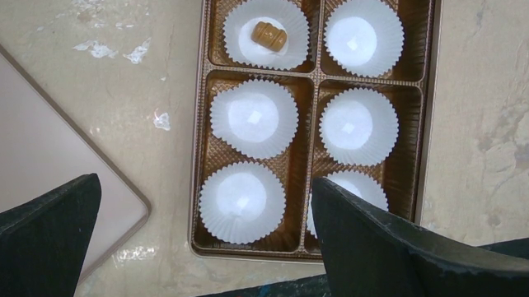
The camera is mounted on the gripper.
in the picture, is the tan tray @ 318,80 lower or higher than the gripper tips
higher
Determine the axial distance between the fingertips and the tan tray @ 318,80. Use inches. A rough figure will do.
6 inches
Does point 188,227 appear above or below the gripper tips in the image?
below
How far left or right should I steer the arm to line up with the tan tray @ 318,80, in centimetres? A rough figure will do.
9 centimetres right
